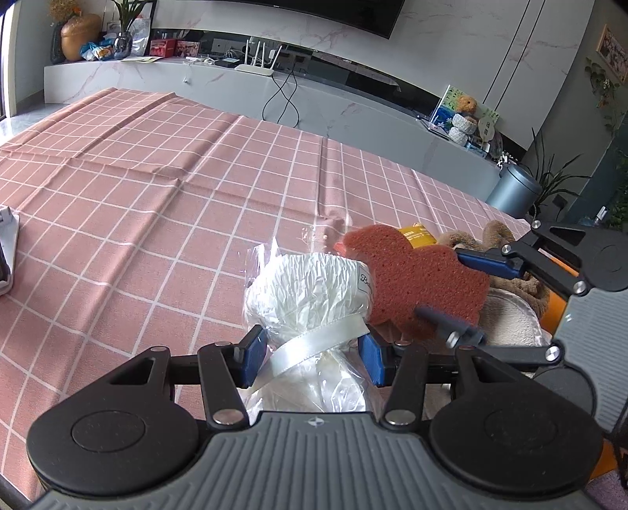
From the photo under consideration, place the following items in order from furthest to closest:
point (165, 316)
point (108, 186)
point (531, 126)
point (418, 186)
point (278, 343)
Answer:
point (531, 126) → point (418, 186) → point (108, 186) → point (165, 316) → point (278, 343)

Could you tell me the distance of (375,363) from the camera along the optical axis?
10.6 centimetres

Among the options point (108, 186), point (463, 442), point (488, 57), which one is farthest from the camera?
point (488, 57)

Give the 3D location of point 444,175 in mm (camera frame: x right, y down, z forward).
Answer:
(726, -490, 1487)

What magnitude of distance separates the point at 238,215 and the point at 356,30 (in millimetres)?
1522

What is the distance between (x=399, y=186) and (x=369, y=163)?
0.073 m

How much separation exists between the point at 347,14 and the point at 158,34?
115.3 centimetres

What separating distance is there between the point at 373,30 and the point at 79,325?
1616 millimetres

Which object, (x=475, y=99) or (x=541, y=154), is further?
(x=541, y=154)

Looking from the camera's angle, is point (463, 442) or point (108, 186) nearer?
point (463, 442)

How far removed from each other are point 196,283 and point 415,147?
1475 millimetres

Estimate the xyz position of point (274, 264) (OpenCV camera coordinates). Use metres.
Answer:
(-0.021, 0.001, 0.147)

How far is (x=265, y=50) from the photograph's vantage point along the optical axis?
1268mm

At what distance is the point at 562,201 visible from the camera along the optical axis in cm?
169.5

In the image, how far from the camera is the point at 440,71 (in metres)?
1.282

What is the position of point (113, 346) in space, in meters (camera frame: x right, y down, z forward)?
(-0.138, 0.057, 0.159)

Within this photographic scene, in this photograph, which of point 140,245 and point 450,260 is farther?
point 140,245

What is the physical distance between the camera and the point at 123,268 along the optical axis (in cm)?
20.1

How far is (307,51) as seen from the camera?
4.283ft

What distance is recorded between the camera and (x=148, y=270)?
210mm

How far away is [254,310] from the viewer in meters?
0.145

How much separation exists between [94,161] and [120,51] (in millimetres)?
1628

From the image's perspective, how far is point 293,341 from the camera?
0.120 m
